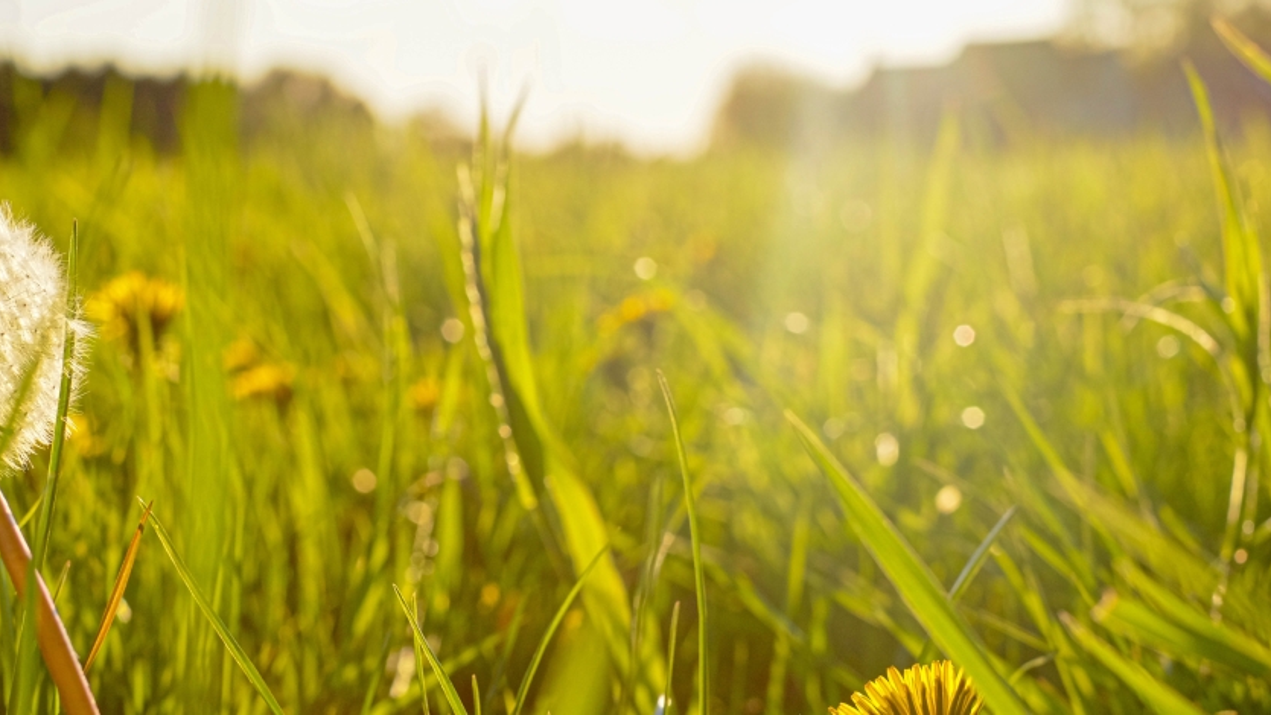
| the grass blade at (119, 587) → the green leaf at (1233, 235) length | 21.8 cm. |
| farthest of the green leaf at (1233, 235) and the grass blade at (119, 587) | The green leaf. |
